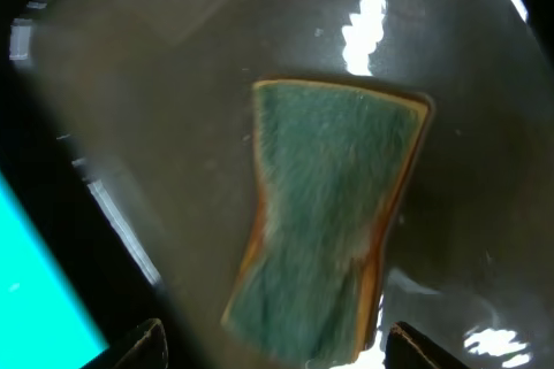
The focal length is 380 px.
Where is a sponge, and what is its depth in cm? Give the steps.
Position in the image: (329, 252)
Edge pixels: (303, 362), (343, 87)
Size in pixels = sqrt((343 - 303)^2 + (362 - 87)^2) = 278 px
True size ≈ 9.4 cm
Depth = focal length * true size / size in pixels = 380 * 9.4 / 278 = 12.8 cm
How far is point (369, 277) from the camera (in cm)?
12.8
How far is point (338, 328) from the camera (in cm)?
12.7
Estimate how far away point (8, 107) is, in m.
0.15
